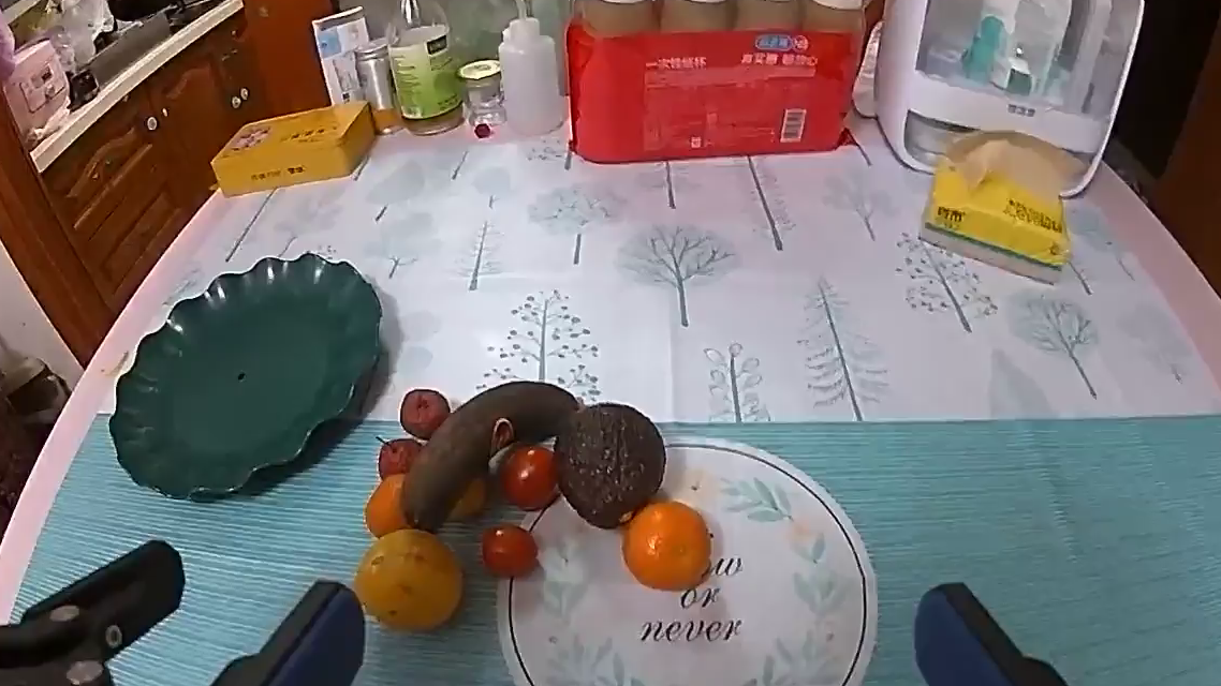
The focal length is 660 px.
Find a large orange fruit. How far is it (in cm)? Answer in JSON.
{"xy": [664, 546], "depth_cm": 31.6}
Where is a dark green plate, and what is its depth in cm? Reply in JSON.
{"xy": [222, 396], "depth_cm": 42.3}
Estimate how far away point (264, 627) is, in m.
0.316
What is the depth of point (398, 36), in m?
0.606
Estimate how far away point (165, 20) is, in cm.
119.6
